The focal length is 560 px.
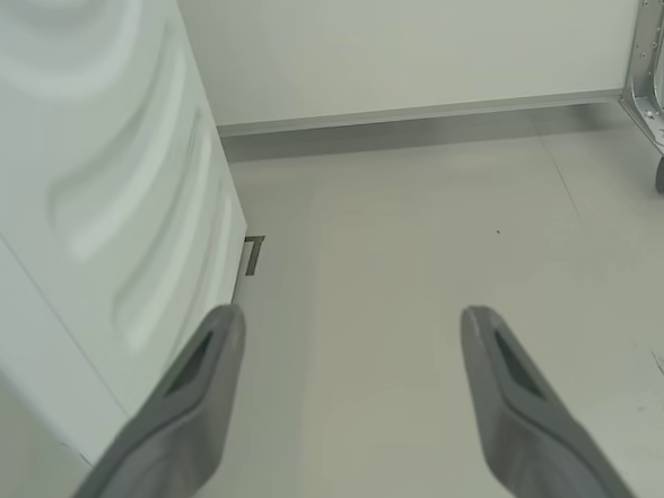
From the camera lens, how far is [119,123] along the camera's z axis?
0.444m

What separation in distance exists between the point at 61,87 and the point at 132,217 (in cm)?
11.0

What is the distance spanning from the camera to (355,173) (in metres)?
0.916

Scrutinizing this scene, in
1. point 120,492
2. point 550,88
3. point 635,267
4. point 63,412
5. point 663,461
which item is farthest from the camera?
point 550,88

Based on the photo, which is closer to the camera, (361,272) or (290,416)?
(290,416)

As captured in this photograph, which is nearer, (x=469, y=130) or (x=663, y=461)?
(x=663, y=461)

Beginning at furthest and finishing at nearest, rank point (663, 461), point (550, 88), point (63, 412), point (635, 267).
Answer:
1. point (550, 88)
2. point (635, 267)
3. point (663, 461)
4. point (63, 412)

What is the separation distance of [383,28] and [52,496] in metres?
0.707

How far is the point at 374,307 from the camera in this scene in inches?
26.52

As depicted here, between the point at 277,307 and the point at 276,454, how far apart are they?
8.19 inches

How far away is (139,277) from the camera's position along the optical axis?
17.37 inches

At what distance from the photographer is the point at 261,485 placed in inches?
20.05

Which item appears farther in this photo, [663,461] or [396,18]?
[396,18]

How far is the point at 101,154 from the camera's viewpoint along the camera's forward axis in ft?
1.346

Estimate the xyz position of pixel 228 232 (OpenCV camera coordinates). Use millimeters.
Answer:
(-131, -21, 722)

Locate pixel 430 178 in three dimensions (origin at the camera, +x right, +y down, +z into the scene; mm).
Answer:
(154, -107, 876)

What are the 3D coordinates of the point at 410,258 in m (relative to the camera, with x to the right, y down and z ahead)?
(0.105, 0.013, 0.736)

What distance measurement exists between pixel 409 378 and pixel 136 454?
53.8 centimetres

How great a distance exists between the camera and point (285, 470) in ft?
1.700

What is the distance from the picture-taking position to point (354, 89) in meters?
0.870

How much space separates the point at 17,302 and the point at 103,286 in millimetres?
90

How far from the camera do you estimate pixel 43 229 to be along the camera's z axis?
327mm

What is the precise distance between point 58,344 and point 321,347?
35.2 cm
